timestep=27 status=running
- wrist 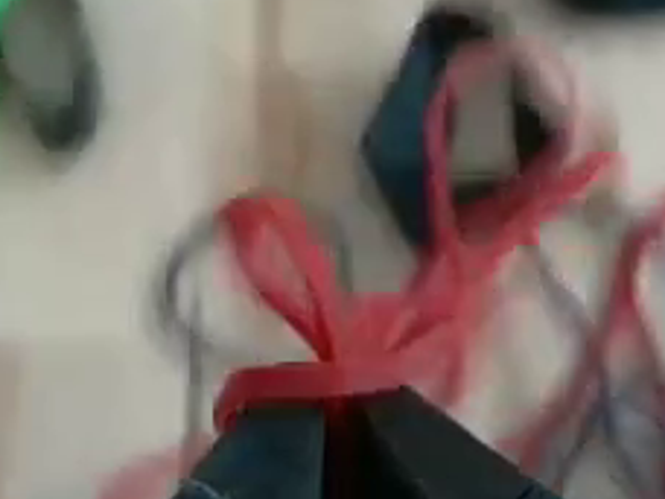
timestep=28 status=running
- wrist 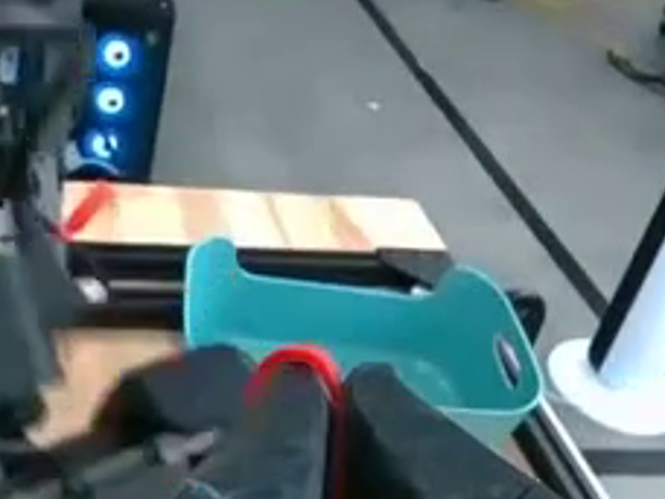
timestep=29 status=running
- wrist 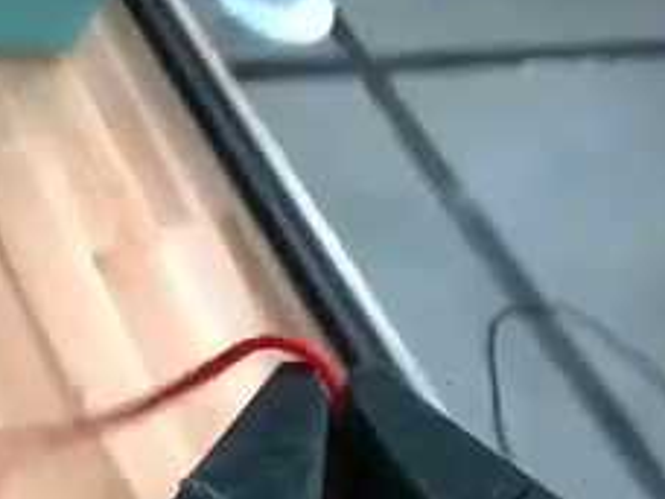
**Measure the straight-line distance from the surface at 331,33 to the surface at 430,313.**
74.7 cm

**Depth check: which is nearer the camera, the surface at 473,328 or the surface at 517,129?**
the surface at 473,328

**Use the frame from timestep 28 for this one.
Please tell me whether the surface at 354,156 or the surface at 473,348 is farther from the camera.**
the surface at 354,156

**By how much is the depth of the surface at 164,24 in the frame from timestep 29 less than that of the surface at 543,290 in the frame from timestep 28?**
178.2 cm

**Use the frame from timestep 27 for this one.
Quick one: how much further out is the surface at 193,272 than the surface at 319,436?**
10.2 cm

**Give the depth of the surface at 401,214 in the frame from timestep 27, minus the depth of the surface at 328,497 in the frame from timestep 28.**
10.4 cm

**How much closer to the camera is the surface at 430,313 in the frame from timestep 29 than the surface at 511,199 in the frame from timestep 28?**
102.0 cm

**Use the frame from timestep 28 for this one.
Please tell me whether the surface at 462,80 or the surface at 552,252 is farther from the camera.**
the surface at 462,80

